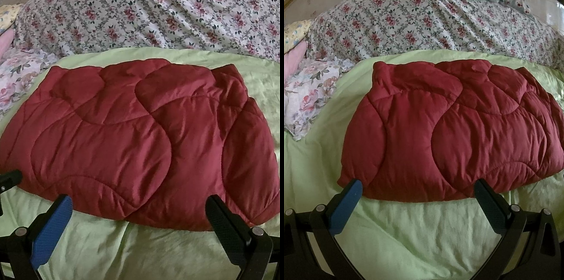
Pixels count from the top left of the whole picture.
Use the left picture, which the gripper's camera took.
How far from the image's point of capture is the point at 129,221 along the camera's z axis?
200mm

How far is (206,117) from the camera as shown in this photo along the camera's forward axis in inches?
8.19

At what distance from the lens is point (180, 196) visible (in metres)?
0.166

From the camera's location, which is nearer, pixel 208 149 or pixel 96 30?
pixel 208 149

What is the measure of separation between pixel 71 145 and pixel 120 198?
9.4cm

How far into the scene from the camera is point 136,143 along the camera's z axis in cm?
19.7

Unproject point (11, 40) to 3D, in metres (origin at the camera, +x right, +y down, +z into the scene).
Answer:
(-0.605, -0.487, 0.534)

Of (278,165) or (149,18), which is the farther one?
(149,18)

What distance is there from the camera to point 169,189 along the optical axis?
17.1 cm

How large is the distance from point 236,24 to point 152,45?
0.320m

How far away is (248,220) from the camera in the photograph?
0.145 metres

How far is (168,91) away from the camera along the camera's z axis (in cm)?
24.2

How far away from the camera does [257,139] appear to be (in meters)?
0.179

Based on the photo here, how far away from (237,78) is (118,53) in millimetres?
430

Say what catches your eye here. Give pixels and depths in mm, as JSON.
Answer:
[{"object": "rose-patterned white quilt", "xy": [161, 18], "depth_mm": 461}]

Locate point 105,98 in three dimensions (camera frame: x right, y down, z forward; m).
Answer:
(-0.053, -0.063, 0.254)

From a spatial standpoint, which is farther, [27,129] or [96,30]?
[96,30]

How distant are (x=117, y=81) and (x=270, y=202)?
29.5 centimetres
